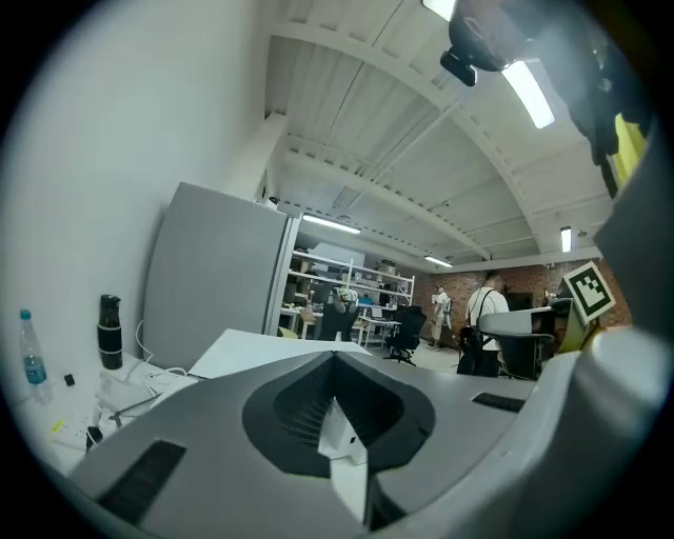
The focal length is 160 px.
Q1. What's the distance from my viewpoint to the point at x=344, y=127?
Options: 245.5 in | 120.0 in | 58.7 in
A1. 58.7 in

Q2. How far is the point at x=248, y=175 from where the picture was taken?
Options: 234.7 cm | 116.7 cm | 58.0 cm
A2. 116.7 cm

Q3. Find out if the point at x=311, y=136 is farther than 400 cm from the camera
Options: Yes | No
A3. No

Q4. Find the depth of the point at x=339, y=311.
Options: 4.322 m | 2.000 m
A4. 2.000 m

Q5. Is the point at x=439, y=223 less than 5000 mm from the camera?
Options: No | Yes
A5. Yes

